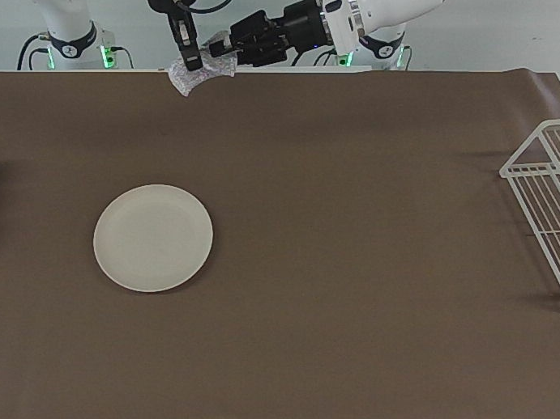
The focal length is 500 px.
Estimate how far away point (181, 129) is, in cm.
113.7
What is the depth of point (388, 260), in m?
0.956
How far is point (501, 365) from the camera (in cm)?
84.4
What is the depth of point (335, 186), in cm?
105.3
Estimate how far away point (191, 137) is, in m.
1.123
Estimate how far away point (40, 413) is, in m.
0.789
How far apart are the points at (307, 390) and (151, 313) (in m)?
0.296
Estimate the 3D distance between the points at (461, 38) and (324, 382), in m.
1.671
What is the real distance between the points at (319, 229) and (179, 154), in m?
0.343
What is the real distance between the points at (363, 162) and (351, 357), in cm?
42.5
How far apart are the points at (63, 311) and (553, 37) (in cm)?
211.9
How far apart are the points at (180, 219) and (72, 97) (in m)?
0.435
